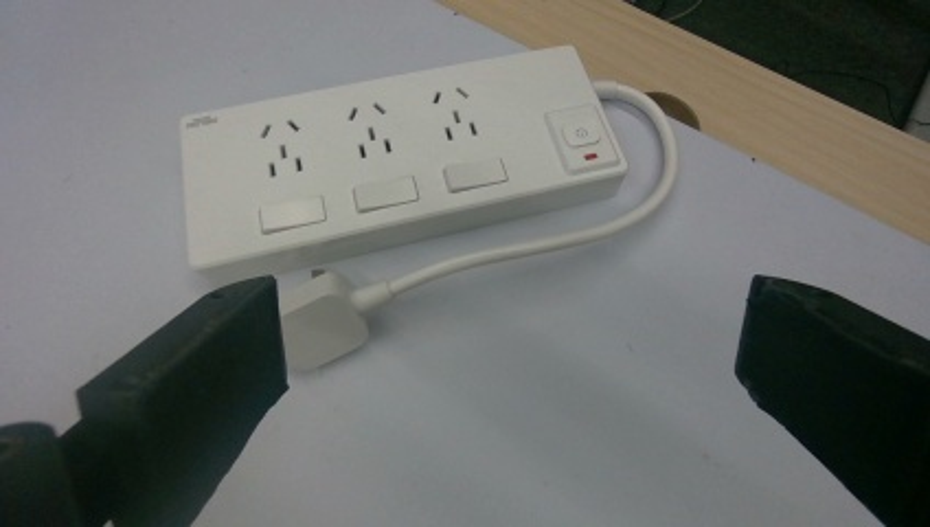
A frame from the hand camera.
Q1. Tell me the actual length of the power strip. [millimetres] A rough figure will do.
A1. It's 210 mm long.

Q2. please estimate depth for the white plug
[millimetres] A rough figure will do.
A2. Roughly 199 mm.

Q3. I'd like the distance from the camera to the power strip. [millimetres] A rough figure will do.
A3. The camera is 235 mm from the power strip.

